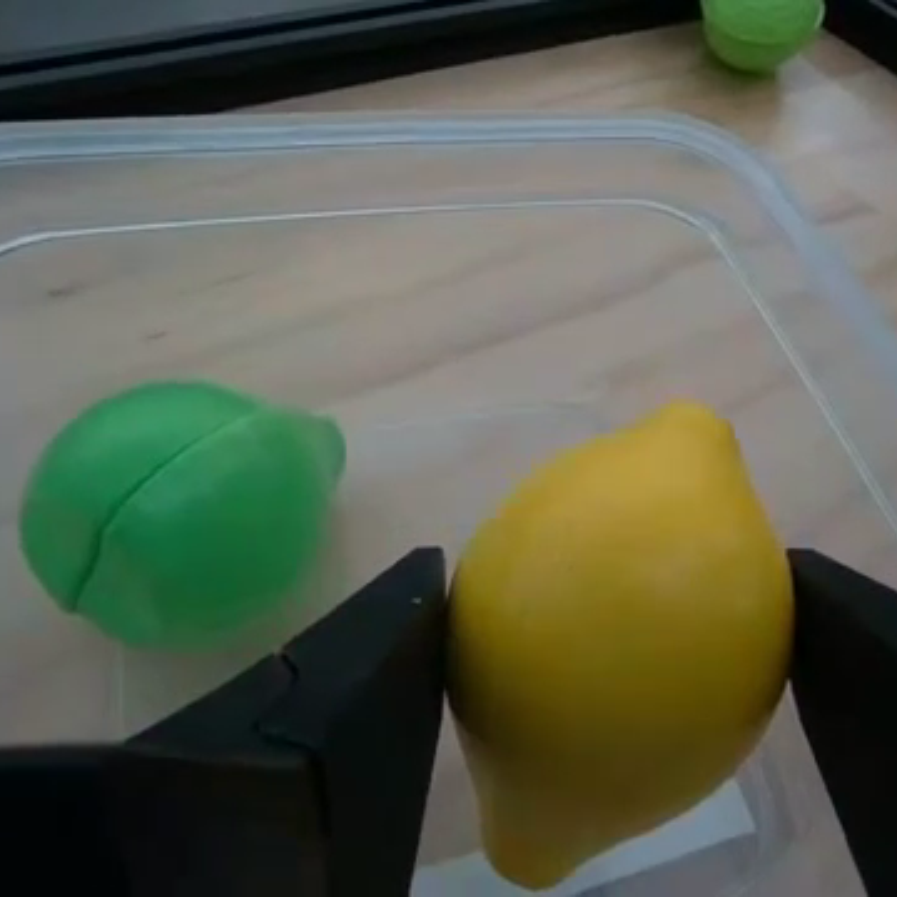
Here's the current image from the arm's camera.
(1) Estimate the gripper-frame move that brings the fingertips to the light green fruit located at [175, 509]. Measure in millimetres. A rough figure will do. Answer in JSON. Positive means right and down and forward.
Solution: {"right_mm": -67, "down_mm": -5, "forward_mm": 18}
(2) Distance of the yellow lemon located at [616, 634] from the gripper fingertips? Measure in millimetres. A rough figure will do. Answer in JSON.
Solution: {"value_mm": 28}
